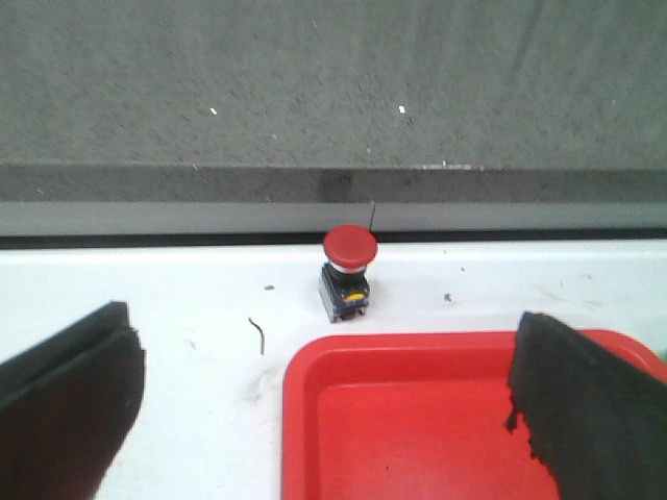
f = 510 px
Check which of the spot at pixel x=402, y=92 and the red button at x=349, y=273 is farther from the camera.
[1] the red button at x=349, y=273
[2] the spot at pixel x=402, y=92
2
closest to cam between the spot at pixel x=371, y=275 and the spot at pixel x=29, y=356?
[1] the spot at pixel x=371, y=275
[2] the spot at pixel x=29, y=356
2
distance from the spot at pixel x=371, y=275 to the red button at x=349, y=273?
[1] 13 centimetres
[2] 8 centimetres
2
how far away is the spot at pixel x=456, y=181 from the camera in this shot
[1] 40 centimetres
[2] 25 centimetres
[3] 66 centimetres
1
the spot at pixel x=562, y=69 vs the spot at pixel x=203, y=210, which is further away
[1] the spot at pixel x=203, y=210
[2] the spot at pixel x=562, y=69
2
